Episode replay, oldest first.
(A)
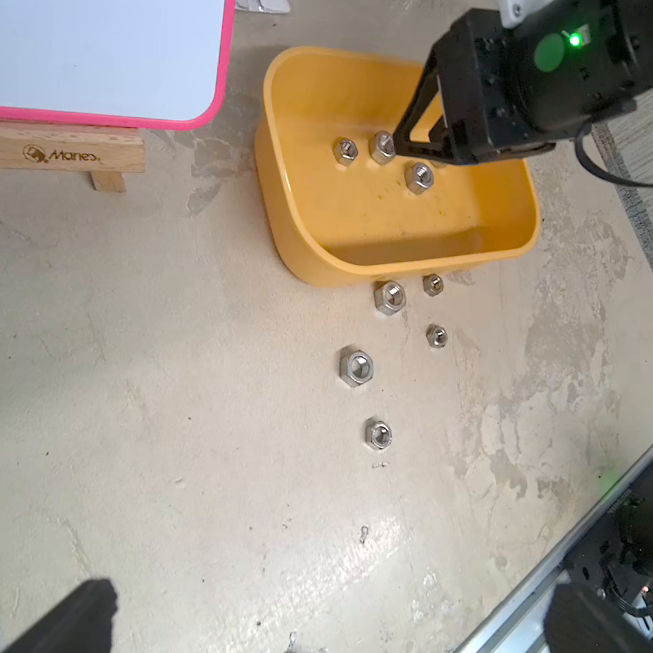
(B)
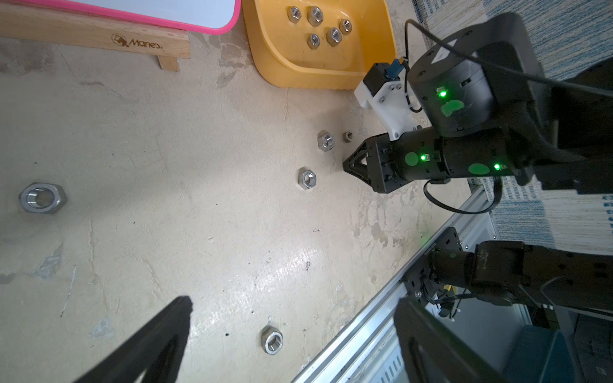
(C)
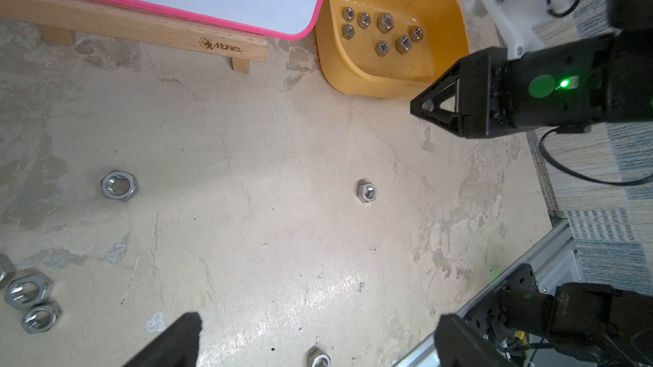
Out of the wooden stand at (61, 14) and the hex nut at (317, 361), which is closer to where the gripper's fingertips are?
the hex nut
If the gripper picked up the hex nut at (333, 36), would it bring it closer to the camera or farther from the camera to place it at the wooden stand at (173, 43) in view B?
closer
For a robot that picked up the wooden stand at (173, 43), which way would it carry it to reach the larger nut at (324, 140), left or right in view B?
right
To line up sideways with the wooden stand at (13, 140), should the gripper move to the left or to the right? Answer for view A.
left
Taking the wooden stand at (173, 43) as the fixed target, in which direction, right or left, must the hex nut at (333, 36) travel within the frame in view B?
left
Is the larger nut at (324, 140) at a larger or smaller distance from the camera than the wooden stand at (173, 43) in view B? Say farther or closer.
farther
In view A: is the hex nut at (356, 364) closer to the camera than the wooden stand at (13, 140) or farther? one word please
farther
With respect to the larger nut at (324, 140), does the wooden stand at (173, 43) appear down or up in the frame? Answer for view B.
up
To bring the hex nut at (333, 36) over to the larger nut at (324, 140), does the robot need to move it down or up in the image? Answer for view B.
down
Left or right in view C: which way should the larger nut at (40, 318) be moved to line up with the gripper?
right
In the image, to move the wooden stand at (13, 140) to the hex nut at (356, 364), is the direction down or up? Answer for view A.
down
